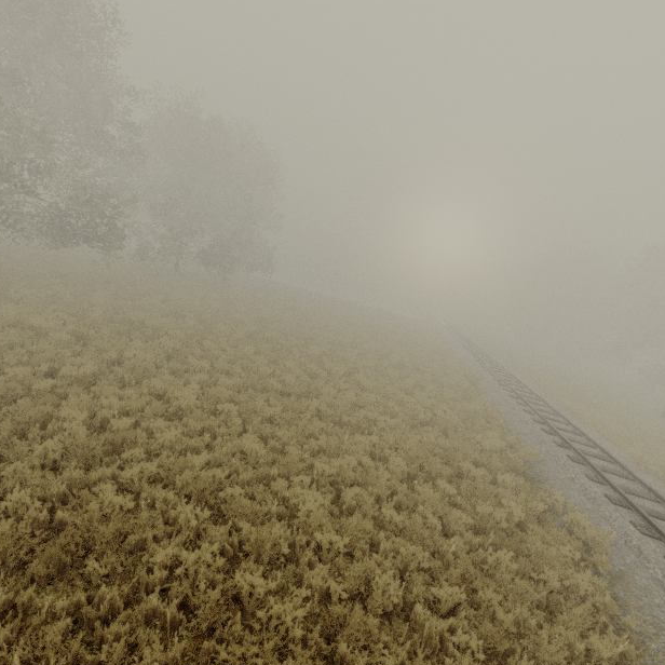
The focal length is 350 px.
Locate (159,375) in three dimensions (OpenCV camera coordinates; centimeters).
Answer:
(-564, 139, 1122)

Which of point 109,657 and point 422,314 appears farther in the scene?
point 422,314

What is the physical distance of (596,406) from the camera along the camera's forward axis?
23.4 metres

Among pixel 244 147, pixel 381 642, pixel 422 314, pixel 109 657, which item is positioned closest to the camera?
pixel 109 657

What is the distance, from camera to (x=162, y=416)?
30.5 feet

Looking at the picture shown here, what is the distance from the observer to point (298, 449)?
9.15 m

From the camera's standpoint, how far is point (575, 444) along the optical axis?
14.1 metres

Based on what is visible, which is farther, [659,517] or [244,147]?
[244,147]

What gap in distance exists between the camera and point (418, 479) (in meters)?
9.33

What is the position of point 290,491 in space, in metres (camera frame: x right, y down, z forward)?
(-0.87, 3.31, 7.17)

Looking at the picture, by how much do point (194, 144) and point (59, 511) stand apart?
101 feet

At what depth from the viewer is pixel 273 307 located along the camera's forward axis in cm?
3167

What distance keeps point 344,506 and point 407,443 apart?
4.16 meters

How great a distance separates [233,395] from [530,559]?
8.50 m

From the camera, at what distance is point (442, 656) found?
4945mm

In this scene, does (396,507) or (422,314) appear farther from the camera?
(422,314)

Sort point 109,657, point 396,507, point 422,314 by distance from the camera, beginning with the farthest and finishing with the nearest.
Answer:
point 422,314, point 396,507, point 109,657

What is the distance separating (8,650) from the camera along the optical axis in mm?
3869
